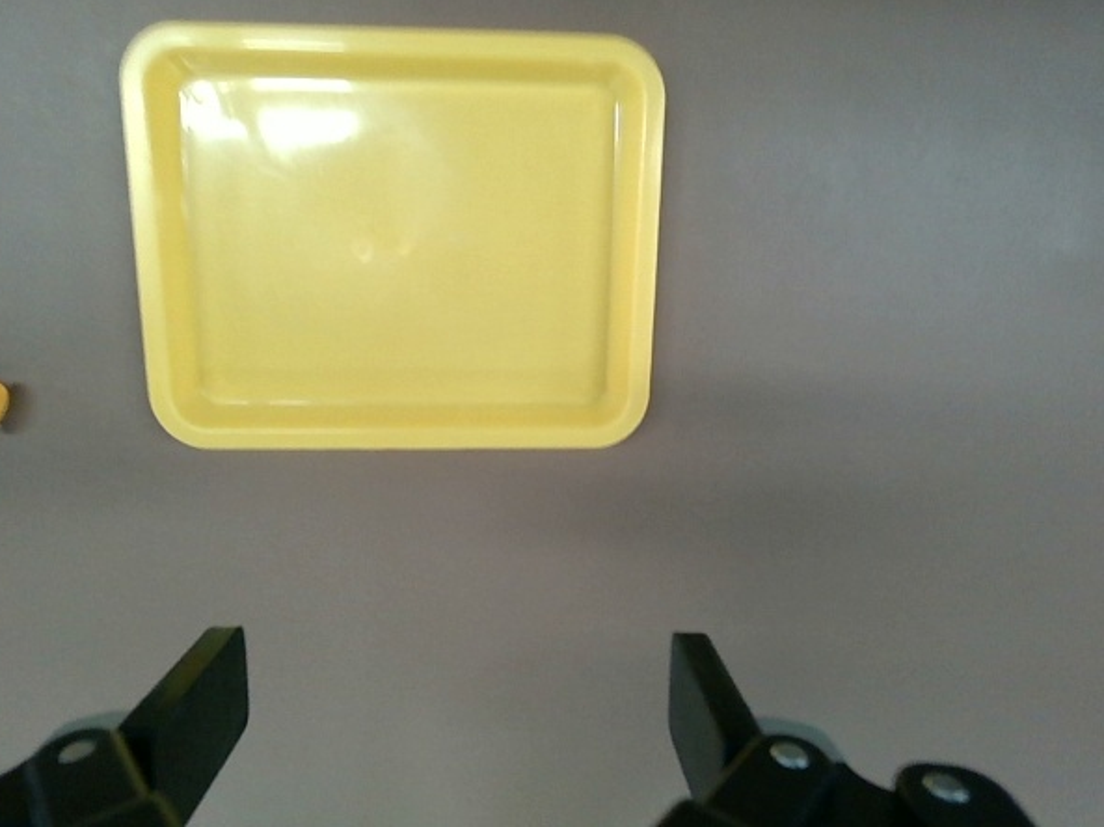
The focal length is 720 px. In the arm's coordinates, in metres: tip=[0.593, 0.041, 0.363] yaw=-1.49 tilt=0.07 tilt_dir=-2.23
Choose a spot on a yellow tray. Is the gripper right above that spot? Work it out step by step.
Yellow tray: at (393, 222)
Where the gripper would land: (468, 386)
Error right in the image ≈ -0.048 m
Error up in the image ≈ 0.115 m
Image right, in the arm's axes = (cos(yaw), sin(yaw)) = (cos(-1.49), sin(-1.49)) = (0.081, -0.997)
Image up, in the arm's axes = (-sin(yaw), cos(yaw)) = (0.997, 0.081)
Move = error right × image right + error up × image up = -0.048 × (0.081, -0.997) + 0.115 × (0.997, 0.081) = (0.111, 0.057) m
Target = tip + move = (0.593, 0.041) + (0.111, 0.057) = (0.704, 0.098) m
Distance to move = √(0.111² + 0.057²) = 0.125 m
Lined up (within 0.02 m)? 0.125 ≥ 0.02, so no
